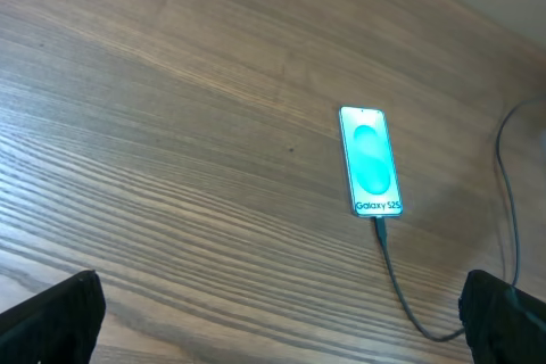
To put the phone dead centre, is aiming the camera a bit more to the left the correct fix?
Options: yes | no
no
Imagine wiping the image blank with a sideways stroke beginning at the right border. Does the phone vanish ahead of the centre point?
Options: yes | no
yes
